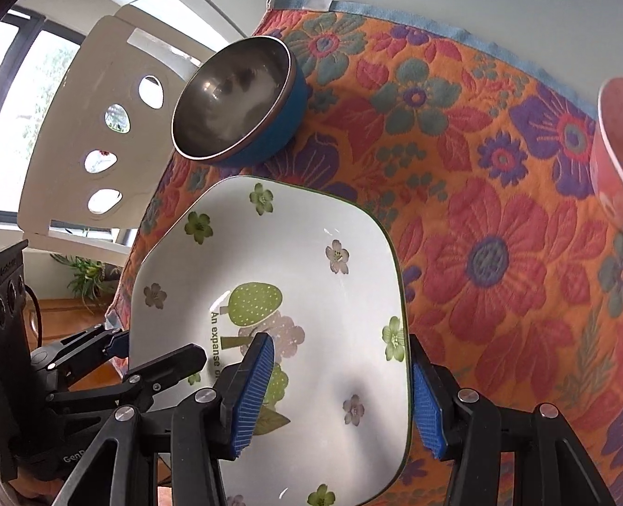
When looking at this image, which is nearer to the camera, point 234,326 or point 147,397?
point 147,397

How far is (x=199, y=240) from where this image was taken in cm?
16.4

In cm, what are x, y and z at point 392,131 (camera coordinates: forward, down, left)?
(19.7, -9.2, -6.0)

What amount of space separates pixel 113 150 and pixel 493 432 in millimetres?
470

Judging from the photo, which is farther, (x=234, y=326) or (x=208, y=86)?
(x=208, y=86)

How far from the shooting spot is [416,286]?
7.28 inches

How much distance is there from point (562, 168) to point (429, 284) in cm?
13.9

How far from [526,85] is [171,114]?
17.02 inches

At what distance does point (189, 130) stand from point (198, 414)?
219mm

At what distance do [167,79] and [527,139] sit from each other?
0.44 metres

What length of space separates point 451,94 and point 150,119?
0.38 m

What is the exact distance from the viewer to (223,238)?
0.16m

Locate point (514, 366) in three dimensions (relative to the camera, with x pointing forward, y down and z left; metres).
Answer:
(0.146, 0.076, -0.135)

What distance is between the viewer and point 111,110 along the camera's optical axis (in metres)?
0.29

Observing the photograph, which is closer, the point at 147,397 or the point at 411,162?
the point at 147,397

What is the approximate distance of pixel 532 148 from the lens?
153 millimetres

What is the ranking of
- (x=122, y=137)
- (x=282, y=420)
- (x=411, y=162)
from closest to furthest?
1. (x=282, y=420)
2. (x=411, y=162)
3. (x=122, y=137)

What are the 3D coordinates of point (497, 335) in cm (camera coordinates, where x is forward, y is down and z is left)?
(15.5, 5.4, -12.3)

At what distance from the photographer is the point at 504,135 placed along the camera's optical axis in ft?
0.54

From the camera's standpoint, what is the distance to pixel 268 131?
0.592ft

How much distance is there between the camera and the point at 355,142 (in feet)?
0.68

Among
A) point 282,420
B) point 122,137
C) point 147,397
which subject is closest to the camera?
point 147,397

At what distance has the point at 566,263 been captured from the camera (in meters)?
0.14
